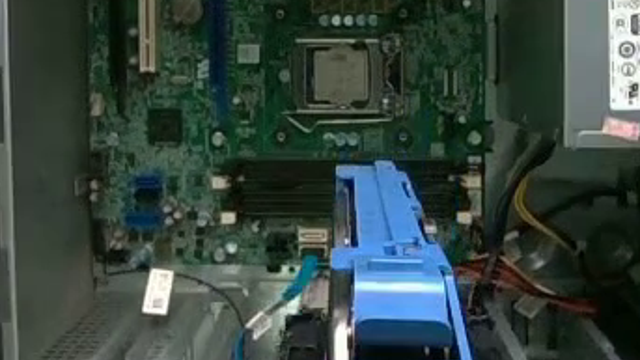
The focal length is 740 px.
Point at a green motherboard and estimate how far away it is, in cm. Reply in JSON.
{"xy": [277, 43], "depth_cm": 45.5}
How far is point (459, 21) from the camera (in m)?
0.45
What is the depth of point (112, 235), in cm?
46.2
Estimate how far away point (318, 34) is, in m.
0.45
